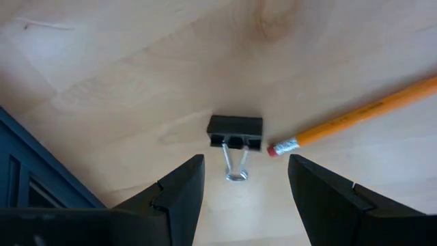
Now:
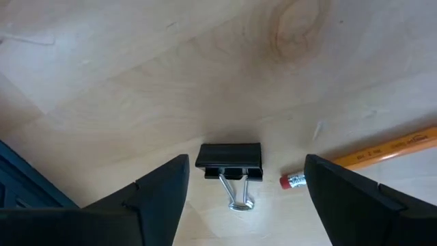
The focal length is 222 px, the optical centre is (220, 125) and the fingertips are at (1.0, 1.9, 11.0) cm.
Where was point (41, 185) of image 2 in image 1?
[51, 164]
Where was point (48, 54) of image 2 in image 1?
[66, 38]
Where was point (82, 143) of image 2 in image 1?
[91, 122]
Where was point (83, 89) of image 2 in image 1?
[95, 70]
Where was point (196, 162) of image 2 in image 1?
[207, 131]
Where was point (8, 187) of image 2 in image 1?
[23, 164]
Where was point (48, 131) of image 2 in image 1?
[59, 111]
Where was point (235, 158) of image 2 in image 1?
[238, 129]
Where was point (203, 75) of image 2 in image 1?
[202, 54]
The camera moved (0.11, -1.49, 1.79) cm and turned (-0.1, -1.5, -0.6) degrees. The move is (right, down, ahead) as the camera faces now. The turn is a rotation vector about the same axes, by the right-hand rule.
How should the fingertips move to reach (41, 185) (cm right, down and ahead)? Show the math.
Same point in image 1: (51, 164)
Lens distortion: small
Without the rotation = (51, 164) rotated by (0.1, 1.5, 0.6) degrees = (60, 161)
Parallax in y = 161 - 185 = -24 px
Pixels from centre = 161 - 125 = 36 px
Depth = (focal length * move down - pixels from centre * move ahead) / parallax = (222 * (-1.49) - 36 * 1.79) / (-24) = (-330.78 - 64.44) / (-24) = -395.22 / (-24) = 16.5 cm
Right of the camera ~ -13.5 cm
Down from the camera ~ 4.6 cm
From the fingertips = (right, down, depth) - fingertips = (-13.5, 4.6, 16.5) - (1.0, 1.9, 11.0) = (-14.5, 2.7, 5.5) cm
Between the fingers? no
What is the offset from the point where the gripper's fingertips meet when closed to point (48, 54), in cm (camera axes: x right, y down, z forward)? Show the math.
Same point in image 1: (66, 38)
Lens distortion: small
Without the rotation = (66, 38) rotated by (0.1, 1.5, 0.6) degrees = (75, 38)
Parallax in x = 75 - 48 = 27 px
Pixels from centre = 75 - 220 = -145 px
Depth = (focal length * move right - pixels from centre * move ahead) / parallax = (222 * 0.11 - (-145) * 1.79) / 27 = (24.42 - (-259.55)) / 27 = 283.97 / 27 = 10.5 cm
Right of the camera ~ -8.3 cm
Down from the camera ~ -3.4 cm
From the fingertips = (right, down, depth) - fingertips = (-8.3, -3.4, 10.5) - (1.0, 1.9, 11.0) = (-9.3, -5.3, -0.5) cm
Between the fingers? no
